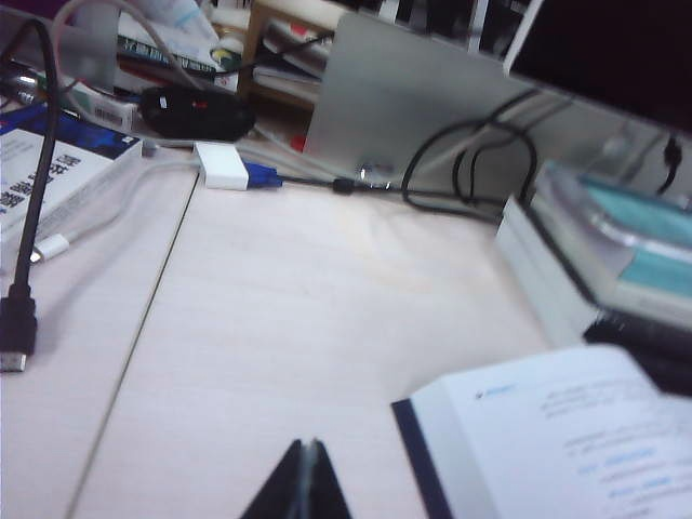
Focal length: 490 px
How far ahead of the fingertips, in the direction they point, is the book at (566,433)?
12.9 cm more.
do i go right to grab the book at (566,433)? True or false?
true
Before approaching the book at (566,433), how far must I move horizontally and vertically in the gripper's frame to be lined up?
It's 12.5 cm right and 13.7 cm down in the gripper's frame.
